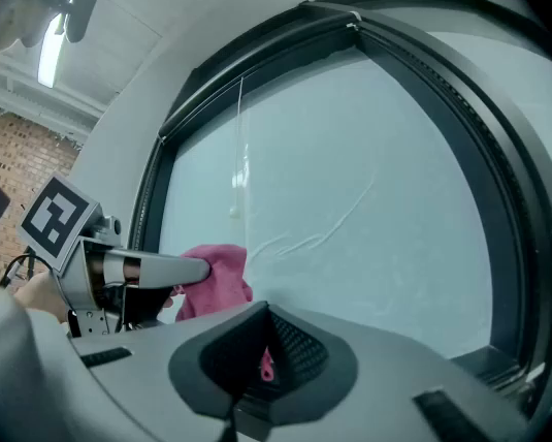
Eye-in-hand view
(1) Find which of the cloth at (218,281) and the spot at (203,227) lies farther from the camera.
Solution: the spot at (203,227)
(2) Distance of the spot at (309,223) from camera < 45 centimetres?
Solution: yes
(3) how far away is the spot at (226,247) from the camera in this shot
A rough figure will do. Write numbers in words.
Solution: eighteen centimetres
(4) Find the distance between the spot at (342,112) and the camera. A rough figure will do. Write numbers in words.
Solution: twenty-seven centimetres
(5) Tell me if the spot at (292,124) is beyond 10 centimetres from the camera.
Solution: yes
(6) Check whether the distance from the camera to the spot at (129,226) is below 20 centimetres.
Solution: no
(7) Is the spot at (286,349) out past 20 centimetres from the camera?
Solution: no
